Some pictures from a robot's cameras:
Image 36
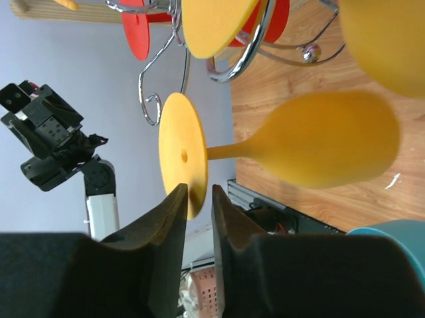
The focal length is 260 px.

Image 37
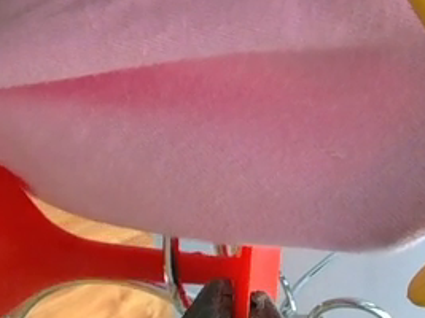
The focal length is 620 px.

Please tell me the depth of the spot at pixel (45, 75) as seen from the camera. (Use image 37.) Around 4.3 inches.
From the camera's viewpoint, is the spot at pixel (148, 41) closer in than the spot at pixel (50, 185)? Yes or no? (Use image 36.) Yes.
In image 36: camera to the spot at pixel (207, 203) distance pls That's 38.2 inches.
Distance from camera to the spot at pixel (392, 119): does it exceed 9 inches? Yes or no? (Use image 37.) No.
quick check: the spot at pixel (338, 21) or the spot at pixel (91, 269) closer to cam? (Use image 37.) The spot at pixel (338, 21) sits closer.
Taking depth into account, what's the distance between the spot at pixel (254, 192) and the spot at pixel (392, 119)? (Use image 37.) I get 1.0 inches.
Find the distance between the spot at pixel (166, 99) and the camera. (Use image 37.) Looks like 4.4 inches.
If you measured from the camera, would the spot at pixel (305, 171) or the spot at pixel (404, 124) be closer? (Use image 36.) The spot at pixel (305, 171) is nearer.
